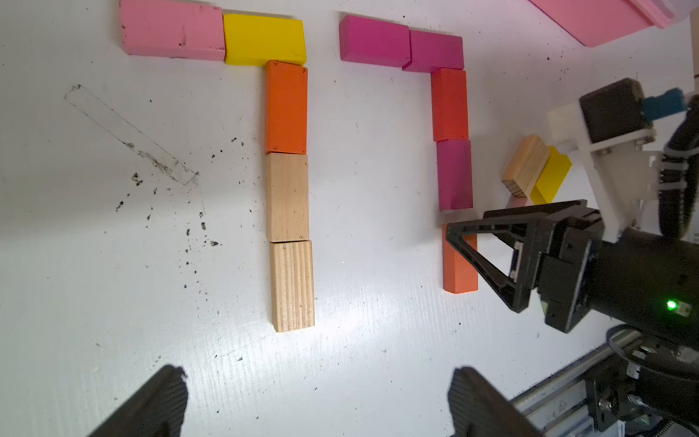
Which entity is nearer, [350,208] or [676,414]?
[350,208]

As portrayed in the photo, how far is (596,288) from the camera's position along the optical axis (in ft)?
0.759

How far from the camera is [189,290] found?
8.05 inches

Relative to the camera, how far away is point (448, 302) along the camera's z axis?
312 millimetres

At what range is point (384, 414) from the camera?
28.2 centimetres

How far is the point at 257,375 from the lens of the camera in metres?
0.229

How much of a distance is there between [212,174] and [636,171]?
11.54 inches

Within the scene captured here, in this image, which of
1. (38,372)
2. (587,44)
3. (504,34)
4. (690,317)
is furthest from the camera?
(587,44)

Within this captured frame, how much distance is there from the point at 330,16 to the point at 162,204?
18.8cm

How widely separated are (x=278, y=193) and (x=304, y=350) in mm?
117

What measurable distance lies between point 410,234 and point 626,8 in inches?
12.37

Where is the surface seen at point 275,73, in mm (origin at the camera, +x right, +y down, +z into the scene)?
(-53, -96, 213)

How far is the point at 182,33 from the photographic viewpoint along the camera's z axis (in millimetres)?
184

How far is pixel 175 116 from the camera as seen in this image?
0.196 meters

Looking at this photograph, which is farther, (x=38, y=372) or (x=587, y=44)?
(x=587, y=44)

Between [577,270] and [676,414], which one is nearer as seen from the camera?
[577,270]

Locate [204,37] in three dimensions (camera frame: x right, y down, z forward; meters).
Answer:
(-0.095, -0.110, 0.190)

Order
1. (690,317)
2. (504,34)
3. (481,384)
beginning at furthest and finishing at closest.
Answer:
(504,34) → (690,317) → (481,384)

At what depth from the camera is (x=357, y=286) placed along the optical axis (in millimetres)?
266

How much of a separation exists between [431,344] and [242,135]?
9.51 inches

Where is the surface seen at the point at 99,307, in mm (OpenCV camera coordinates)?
(-155, 52, 181)

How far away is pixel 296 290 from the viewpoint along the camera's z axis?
0.226 m

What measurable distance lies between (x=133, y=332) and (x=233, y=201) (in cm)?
10.0
